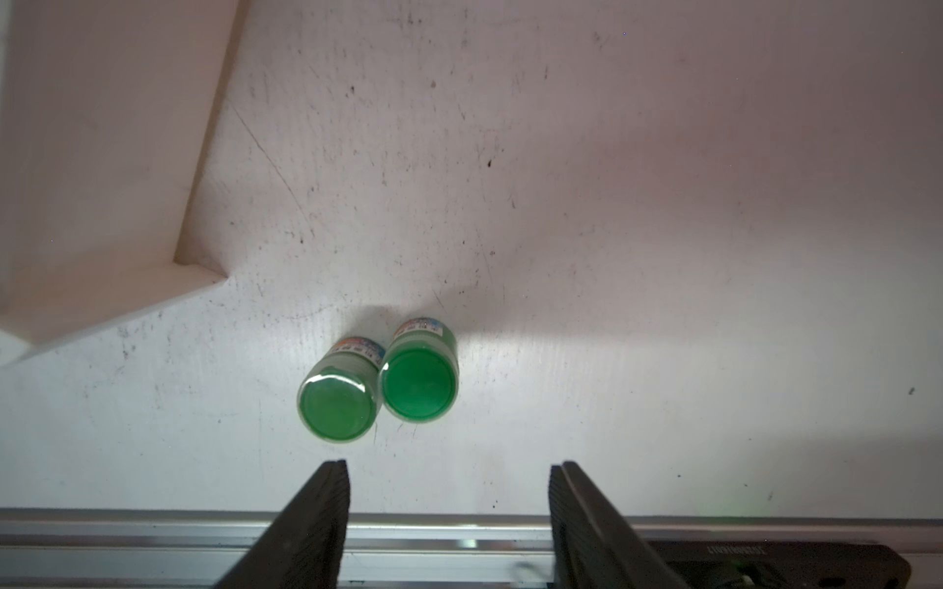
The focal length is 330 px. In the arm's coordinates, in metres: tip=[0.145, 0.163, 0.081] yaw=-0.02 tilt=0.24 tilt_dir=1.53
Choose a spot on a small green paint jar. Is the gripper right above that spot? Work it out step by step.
Small green paint jar: pixel (420, 364)
Spot straight below the gripper: (457, 398)
Error right in the picture ~ -0.015 m
Error up in the picture ~ 0.014 m
Picture right, in the arm's axes = (cos(yaw), sin(yaw)) = (cos(-0.02), sin(-0.02)) = (1.000, -0.020)
Picture up, in the arm's axes = (-sin(yaw), cos(yaw)) = (0.020, 1.000)
Move = error right * picture right + error up * picture up = -0.015 * (1.000, -0.020) + 0.014 * (0.020, 1.000) = (-0.015, 0.014) m
Goal = tip + move = (0.145, 0.163) + (-0.015, 0.014) = (0.130, 0.177) m
Distance to move = sqrt((-0.015)**2 + 0.014**2) = 0.021 m
Lined up (within 0.02 m)? 0.021 >= 0.02, so no
